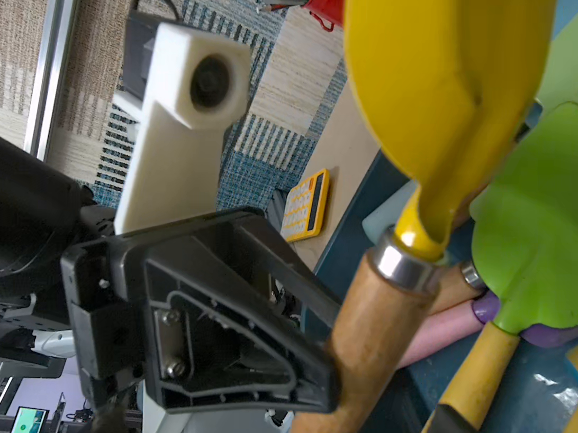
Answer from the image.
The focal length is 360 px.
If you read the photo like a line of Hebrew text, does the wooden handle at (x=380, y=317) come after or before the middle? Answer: before
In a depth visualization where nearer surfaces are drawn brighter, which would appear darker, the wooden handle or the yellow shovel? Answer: the wooden handle
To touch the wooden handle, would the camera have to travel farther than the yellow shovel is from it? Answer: yes
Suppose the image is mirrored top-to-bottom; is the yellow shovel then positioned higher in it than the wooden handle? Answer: no
